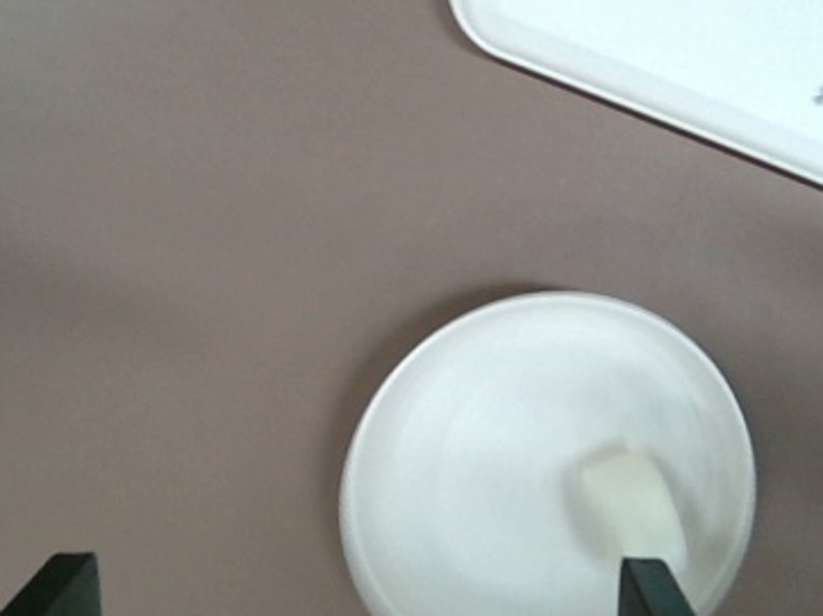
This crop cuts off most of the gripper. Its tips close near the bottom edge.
With 100mm more along my pointing direction, would I still be short of the plate @ x=474, y=492?
yes
how far sideways is the plate @ x=474, y=492 from the tool tip
(Unit: millimetres) Roughly is fine. Just the number. Use signs: + is right.
39
Please say distance from gripper finger tip until the bun @ x=626, y=501. (Unit: millimetres) Roughly is fine. Just the number.
266
